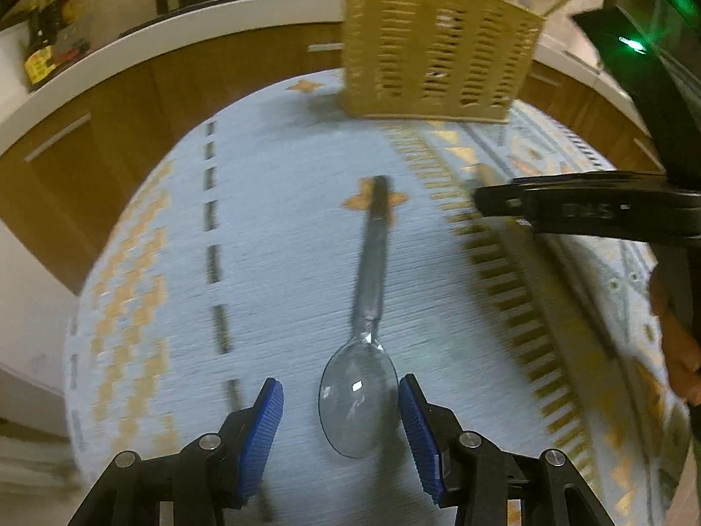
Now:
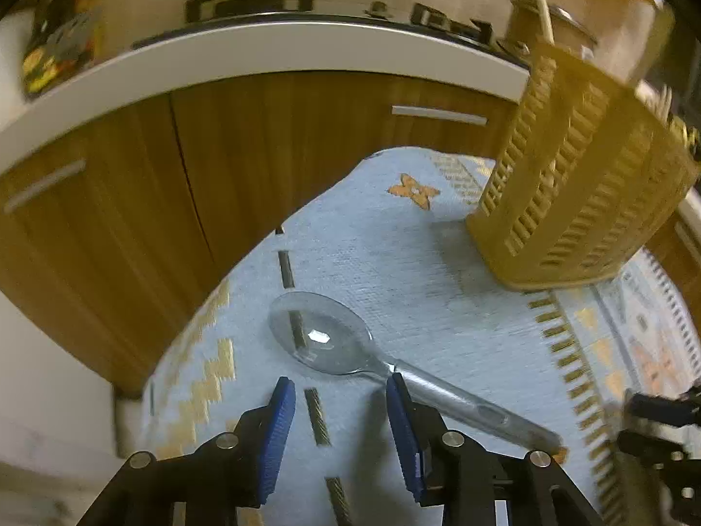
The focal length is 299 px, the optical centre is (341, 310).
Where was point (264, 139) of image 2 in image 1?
[217, 82]
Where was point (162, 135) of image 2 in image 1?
[146, 88]
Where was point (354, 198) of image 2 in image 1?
[262, 95]
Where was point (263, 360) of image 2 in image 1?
[187, 163]
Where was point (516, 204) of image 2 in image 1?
[349, 64]
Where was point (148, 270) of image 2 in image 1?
hidden
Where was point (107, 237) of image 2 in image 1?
[107, 169]
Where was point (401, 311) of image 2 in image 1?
[271, 133]
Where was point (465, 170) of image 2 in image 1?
hidden
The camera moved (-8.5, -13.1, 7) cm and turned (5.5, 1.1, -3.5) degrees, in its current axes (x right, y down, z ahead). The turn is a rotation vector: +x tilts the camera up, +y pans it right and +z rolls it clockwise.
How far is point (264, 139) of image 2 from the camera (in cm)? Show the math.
In image 1: (217, 82)
Lens distortion: too large to triangulate
Depth by eye ≈ 26.7 cm
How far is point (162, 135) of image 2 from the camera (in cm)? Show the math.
In image 1: (146, 88)
Lens distortion: too large to triangulate
Depth by eye ≈ 21.6 cm
